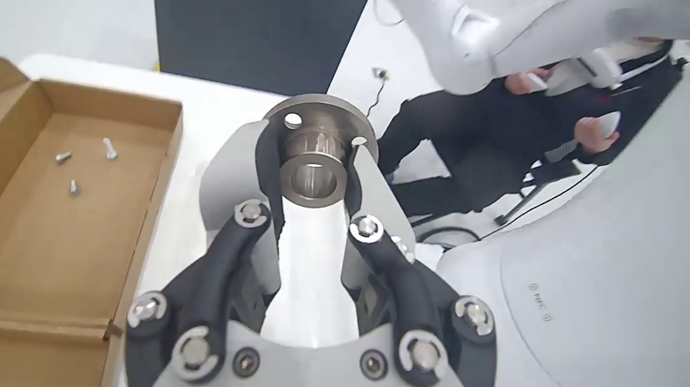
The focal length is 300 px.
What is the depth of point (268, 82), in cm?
137.4
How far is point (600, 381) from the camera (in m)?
0.261
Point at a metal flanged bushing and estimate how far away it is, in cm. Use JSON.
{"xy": [318, 127], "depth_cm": 13.7}
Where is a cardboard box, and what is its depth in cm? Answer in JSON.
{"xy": [27, 272], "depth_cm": 33.8}
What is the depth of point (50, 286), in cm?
33.8
